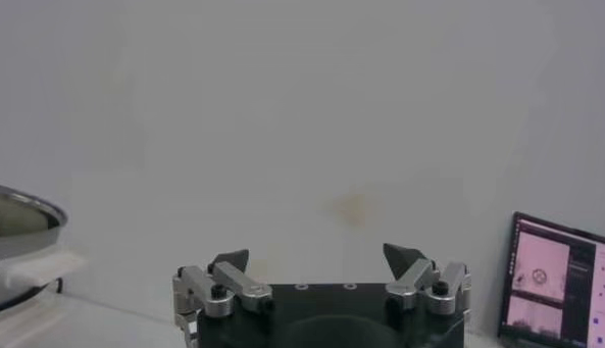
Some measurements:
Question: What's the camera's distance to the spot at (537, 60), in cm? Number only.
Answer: 69.4

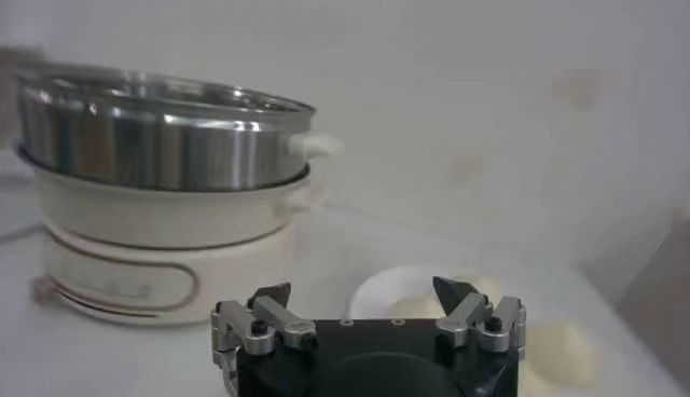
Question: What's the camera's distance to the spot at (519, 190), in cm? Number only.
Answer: 64.8

